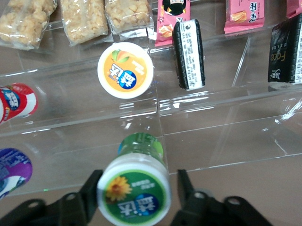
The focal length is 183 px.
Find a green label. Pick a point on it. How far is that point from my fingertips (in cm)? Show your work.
Where the fingertips would meet: pixel (141, 175), depth ≈ 15.5 cm
Green label: pixel (135, 188), depth ≈ 12.6 cm
Ahead = object depth - fingertip depth = 12.6 - 15.5 = -2.9 cm
Right of the fingertips ≈ -0.3 cm
Down from the fingertips ≈ -0.1 cm
Straight-line distance = √(ahead² + right² + down²) = √((-2.9)² + (-0.3)² + (-0.1)²) = 2.9 cm
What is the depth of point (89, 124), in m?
0.21
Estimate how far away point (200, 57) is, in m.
0.20
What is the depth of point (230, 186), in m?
0.38
